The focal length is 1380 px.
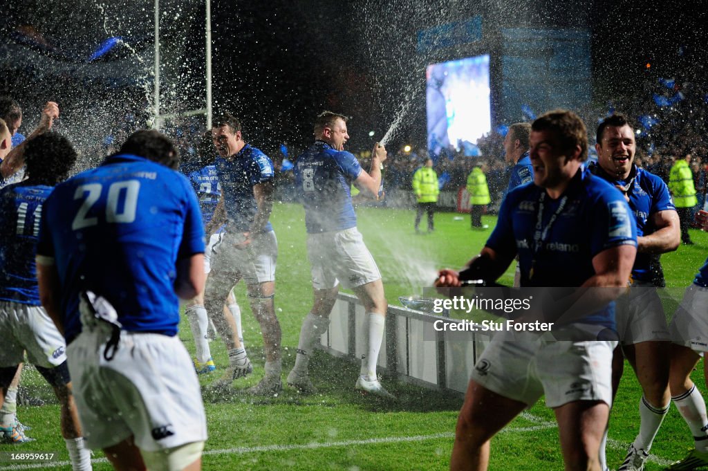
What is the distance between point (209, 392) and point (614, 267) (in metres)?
6.58

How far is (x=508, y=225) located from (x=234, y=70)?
176 feet

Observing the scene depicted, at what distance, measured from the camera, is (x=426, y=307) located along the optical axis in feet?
45.1

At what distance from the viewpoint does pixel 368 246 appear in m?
34.8

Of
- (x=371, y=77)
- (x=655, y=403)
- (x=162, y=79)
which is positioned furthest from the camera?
(x=371, y=77)

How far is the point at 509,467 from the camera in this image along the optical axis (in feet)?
26.3

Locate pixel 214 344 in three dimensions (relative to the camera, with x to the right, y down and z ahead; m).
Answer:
(-1.51, 1.17, 14.90)

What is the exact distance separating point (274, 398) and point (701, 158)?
32429 millimetres

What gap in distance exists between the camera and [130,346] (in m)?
4.41

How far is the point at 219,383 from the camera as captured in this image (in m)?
11.5

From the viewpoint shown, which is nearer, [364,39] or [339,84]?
[364,39]

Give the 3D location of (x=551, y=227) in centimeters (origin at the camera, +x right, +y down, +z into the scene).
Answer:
(78, -3, 545)

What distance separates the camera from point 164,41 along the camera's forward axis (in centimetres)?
2511

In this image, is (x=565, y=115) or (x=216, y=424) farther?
(x=216, y=424)

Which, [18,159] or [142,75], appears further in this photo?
[142,75]

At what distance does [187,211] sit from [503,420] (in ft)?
5.44

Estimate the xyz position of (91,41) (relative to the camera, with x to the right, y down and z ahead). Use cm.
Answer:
(-590, -436, 3098)

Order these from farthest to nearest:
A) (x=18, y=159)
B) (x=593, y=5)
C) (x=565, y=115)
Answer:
(x=593, y=5)
(x=18, y=159)
(x=565, y=115)

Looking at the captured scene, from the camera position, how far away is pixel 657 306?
24.6 feet

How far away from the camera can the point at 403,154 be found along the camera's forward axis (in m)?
61.2

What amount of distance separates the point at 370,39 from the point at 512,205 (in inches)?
1812

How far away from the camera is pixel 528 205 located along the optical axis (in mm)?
5738

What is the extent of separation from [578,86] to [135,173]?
156 ft
